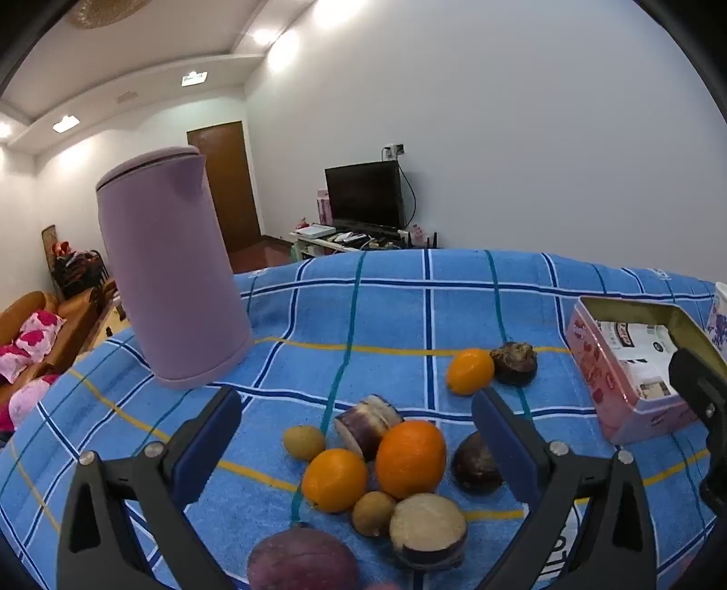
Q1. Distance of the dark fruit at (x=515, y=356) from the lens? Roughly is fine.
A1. I'd estimate 20cm.

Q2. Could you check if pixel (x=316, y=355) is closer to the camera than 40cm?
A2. yes

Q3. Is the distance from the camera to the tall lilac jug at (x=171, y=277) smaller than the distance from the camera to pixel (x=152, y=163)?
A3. no

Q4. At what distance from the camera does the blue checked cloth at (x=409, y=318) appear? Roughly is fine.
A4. Approximately 28cm.

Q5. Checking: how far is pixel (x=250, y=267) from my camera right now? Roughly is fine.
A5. Somewhere near 319cm.

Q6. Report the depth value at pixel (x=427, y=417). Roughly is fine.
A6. Looks like 19cm.

